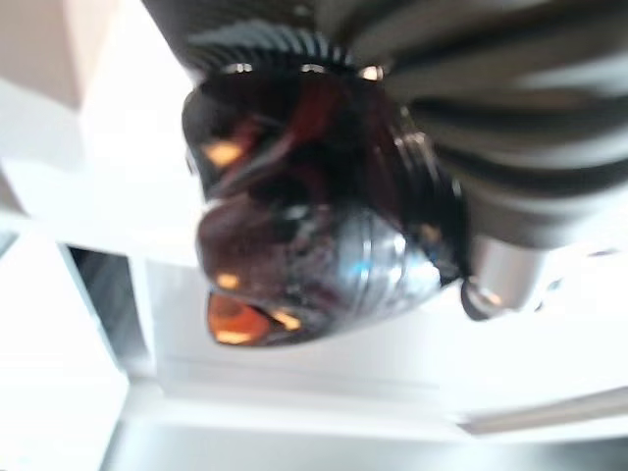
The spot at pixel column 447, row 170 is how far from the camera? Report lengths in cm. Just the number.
6.6
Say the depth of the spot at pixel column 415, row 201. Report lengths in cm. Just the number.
7.8
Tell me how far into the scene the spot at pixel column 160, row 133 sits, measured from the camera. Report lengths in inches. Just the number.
6.7
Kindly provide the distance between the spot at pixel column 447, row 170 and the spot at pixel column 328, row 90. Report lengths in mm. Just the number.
36
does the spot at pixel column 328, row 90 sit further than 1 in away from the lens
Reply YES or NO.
YES
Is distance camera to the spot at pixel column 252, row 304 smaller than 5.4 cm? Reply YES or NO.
NO
